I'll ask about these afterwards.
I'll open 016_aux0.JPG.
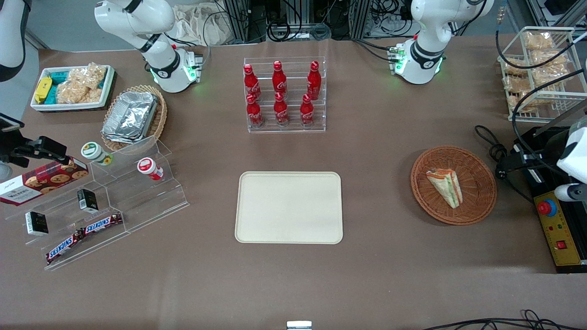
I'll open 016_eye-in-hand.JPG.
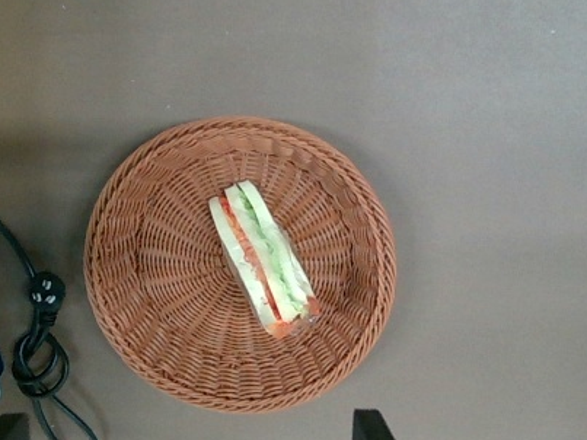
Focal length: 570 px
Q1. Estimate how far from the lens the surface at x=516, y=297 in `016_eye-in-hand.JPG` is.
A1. around 591 mm

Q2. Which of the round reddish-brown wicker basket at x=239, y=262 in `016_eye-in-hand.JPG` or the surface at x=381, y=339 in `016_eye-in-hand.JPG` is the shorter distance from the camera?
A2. the round reddish-brown wicker basket at x=239, y=262 in `016_eye-in-hand.JPG`

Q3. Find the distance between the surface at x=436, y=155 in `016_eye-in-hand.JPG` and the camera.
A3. around 556 mm

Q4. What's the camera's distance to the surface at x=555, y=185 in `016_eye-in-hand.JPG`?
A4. around 562 mm

